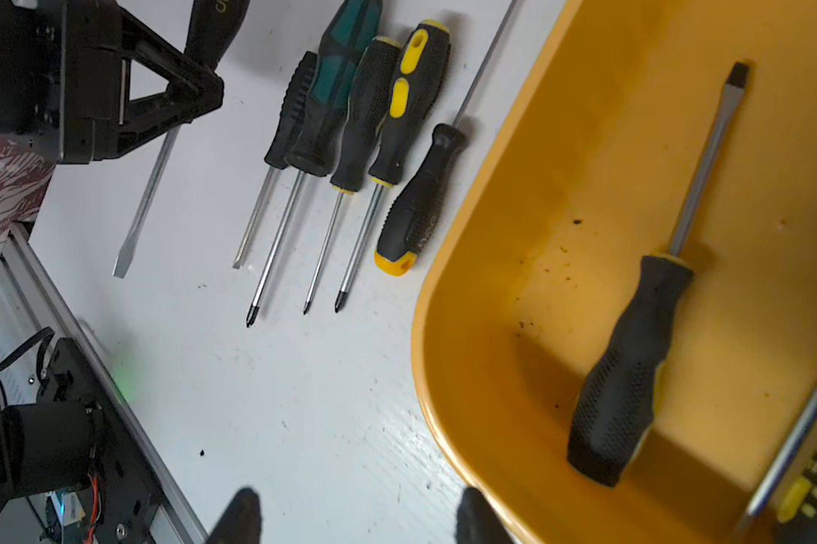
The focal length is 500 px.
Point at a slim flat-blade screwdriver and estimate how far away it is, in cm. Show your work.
Position in the image: (653, 309)
Edge pixels: (588, 477), (749, 76)
Size in pixels = sqrt((749 - 588)^2 + (477 - 76)^2) = 432 px
True size: about 15.2 cm
Distance = focal length * true size / size in pixels = 500 * 15.2 / 432 = 17.6 cm
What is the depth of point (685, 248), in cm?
19.3
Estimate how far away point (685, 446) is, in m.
0.18
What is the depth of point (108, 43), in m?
0.20
